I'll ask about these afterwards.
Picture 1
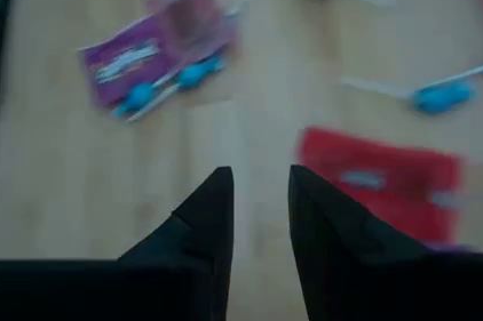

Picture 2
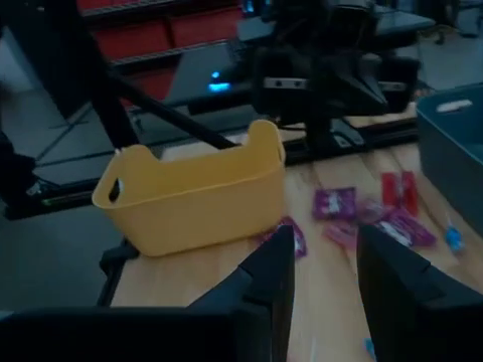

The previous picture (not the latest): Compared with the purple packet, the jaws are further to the right in the image.
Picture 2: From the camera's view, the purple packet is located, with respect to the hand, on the right.
